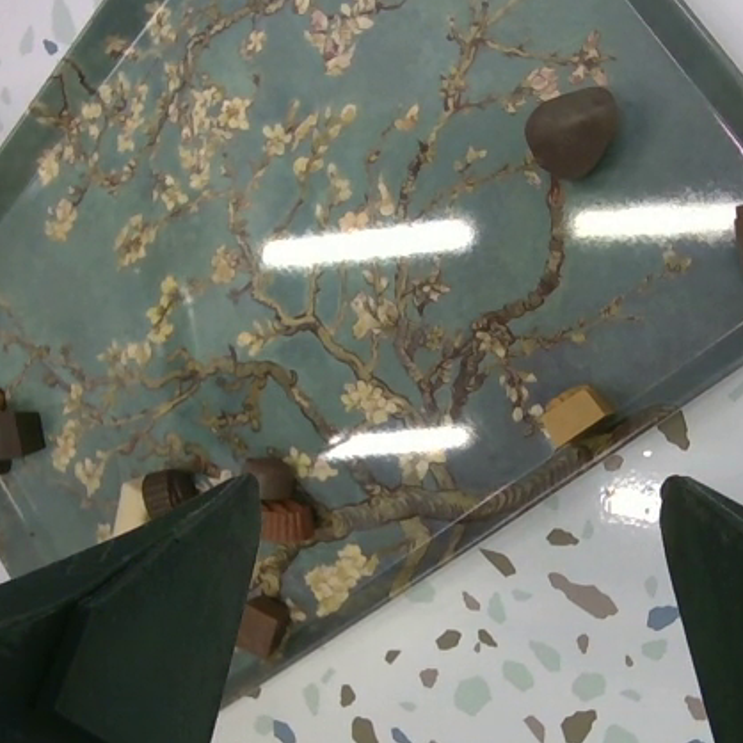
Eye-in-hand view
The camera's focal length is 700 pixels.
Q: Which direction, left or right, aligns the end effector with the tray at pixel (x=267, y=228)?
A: Left for the tray at pixel (x=267, y=228).
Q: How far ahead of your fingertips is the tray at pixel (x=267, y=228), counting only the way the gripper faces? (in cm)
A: 18.9 centimeters more.
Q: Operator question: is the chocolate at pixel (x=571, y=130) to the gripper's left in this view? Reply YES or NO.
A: NO
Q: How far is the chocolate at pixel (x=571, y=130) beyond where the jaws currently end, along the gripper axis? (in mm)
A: The chocolate at pixel (x=571, y=130) is 149 millimeters ahead.
